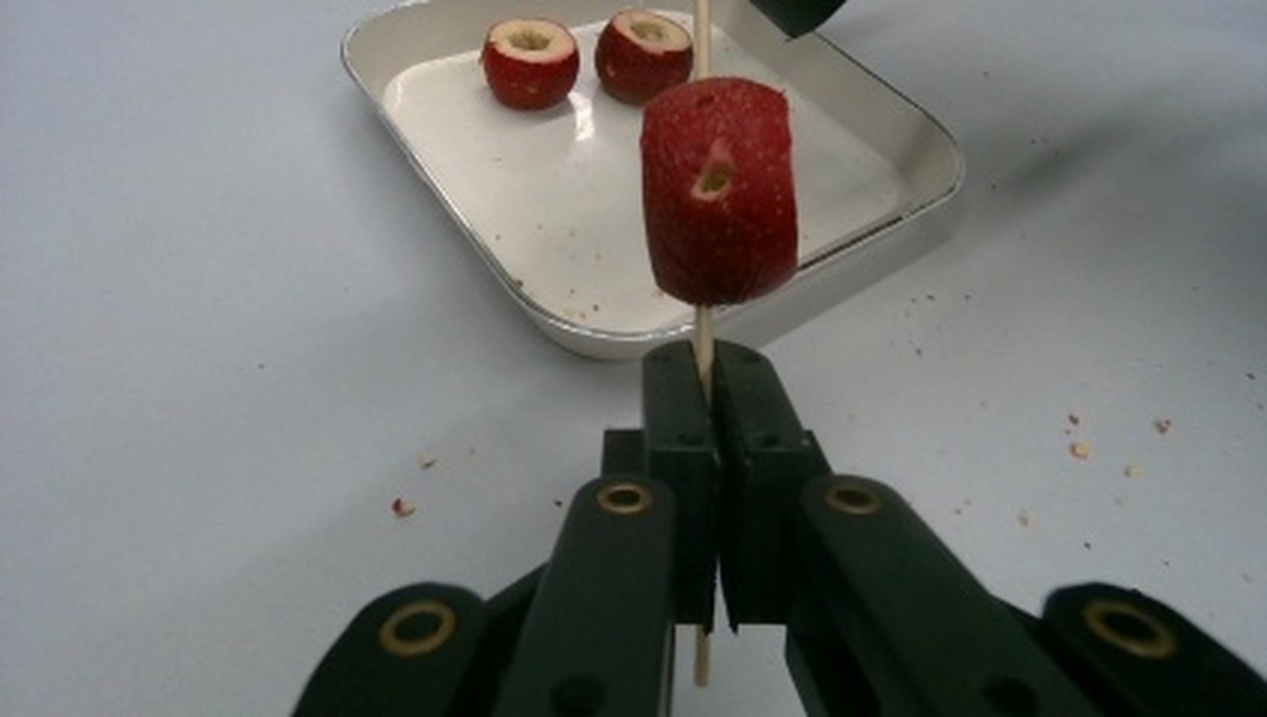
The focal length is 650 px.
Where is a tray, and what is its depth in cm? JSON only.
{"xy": [530, 171], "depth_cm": 19.0}
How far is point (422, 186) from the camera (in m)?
0.186
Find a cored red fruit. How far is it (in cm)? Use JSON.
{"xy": [718, 198], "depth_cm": 7.9}
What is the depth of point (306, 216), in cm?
17.3
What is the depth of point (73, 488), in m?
0.125
